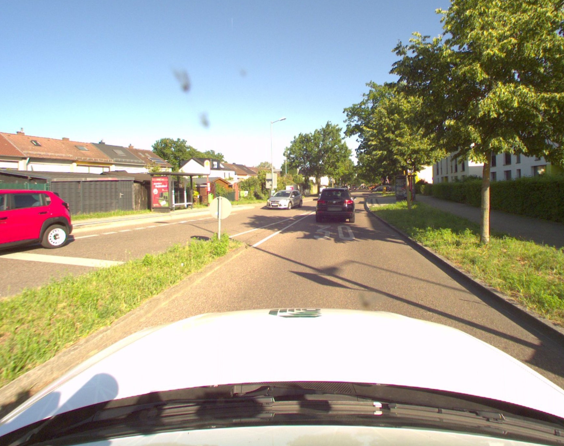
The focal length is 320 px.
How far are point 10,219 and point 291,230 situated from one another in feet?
26.1

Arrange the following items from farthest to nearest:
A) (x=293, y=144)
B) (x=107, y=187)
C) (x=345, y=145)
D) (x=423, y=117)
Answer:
(x=293, y=144), (x=345, y=145), (x=107, y=187), (x=423, y=117)

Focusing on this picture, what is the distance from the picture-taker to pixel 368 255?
7.34 m

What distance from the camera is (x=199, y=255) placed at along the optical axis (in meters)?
6.62

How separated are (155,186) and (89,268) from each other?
1574cm

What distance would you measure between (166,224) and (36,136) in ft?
116

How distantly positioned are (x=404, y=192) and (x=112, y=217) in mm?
25134

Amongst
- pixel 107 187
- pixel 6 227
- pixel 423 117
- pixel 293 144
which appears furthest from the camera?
pixel 293 144

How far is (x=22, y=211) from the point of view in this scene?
771cm

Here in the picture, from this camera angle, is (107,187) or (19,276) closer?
(19,276)

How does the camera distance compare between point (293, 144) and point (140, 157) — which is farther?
point (293, 144)

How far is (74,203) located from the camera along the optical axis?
9.13 m

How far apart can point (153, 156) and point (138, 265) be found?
49.4 m

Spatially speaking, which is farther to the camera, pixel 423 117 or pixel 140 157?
pixel 140 157

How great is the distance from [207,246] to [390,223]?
366 inches

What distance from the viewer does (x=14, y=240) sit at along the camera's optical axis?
7.66m

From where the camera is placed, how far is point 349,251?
7.70 meters

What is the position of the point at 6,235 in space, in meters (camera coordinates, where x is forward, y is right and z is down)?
(7.43, -6.22, 0.25)

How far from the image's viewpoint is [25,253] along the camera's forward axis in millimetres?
7692

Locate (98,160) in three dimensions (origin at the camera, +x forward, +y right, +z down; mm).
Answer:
(39656, -22771, -7780)

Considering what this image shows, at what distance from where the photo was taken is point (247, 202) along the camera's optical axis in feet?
96.4

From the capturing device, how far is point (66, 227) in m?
8.79

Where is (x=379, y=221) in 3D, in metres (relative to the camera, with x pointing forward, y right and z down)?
(14.70, 4.57, -0.07)
